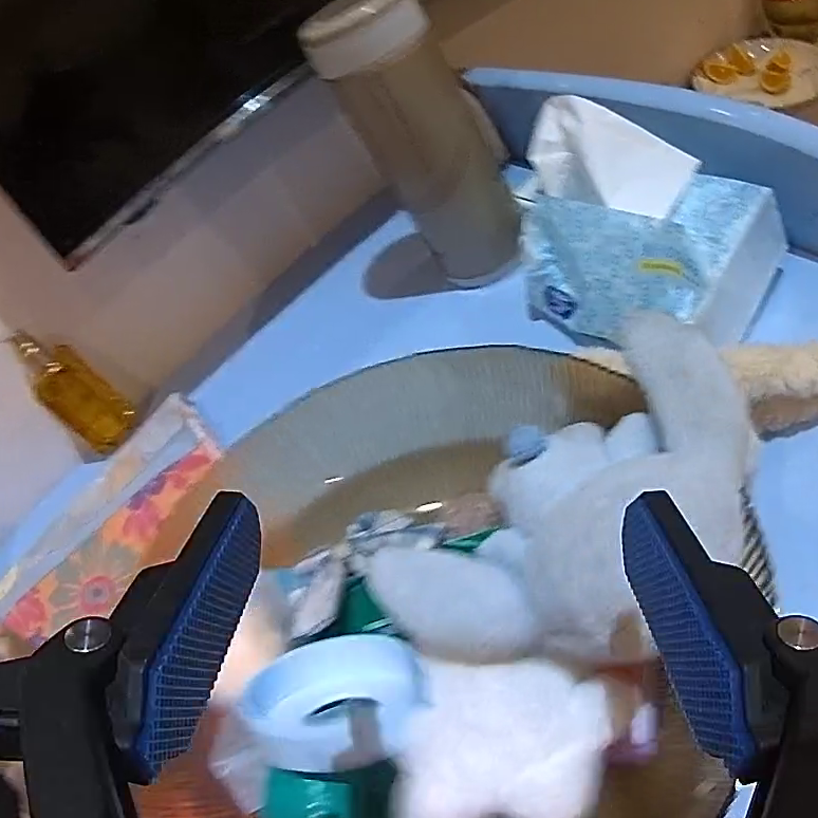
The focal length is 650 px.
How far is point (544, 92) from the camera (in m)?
0.45
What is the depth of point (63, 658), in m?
0.07
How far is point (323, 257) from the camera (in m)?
0.57
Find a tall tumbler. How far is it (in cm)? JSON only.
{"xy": [367, 44], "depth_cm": 33.6}
